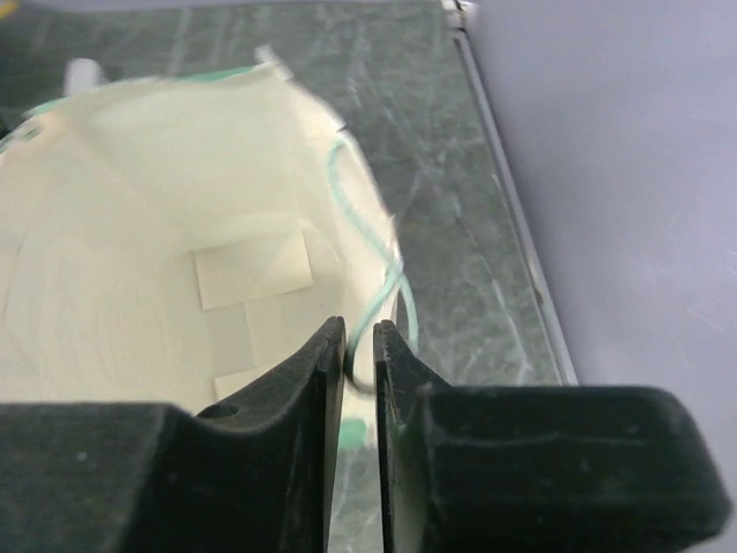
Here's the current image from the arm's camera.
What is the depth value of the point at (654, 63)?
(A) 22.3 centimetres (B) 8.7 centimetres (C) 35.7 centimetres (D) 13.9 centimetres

(C)

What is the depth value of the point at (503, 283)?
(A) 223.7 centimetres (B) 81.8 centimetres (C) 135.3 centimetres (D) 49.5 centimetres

(D)

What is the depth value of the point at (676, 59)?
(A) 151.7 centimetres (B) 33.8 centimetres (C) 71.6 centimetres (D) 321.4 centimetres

(B)

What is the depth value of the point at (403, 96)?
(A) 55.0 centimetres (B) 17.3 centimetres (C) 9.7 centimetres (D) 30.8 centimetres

(A)

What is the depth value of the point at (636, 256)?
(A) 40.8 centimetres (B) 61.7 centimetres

(A)

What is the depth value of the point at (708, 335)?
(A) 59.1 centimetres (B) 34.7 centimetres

(B)

